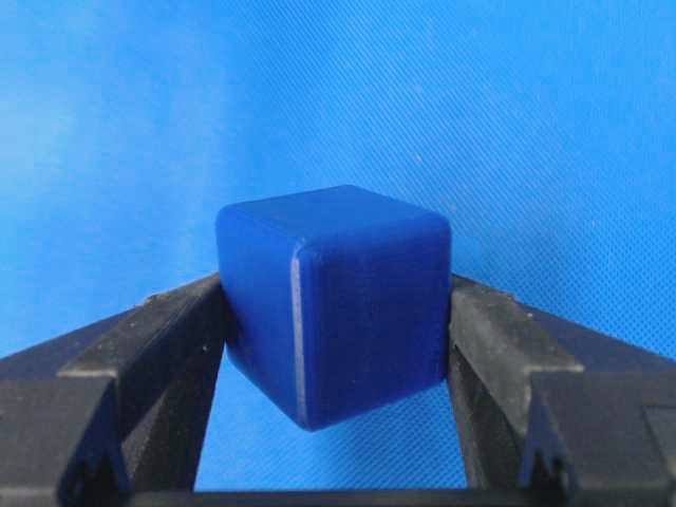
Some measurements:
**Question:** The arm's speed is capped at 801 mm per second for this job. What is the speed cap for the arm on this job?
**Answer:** The arm's speed is capped at 801 mm per second.

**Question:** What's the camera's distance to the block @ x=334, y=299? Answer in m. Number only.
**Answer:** 0.116

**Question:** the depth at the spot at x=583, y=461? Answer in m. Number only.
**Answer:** 0.079

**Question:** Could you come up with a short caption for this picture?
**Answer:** Gripper holding a block

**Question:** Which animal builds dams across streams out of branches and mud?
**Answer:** Beavers build dams out of branches and mud.

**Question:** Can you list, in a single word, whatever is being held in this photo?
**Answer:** Block

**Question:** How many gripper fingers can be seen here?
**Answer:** Two

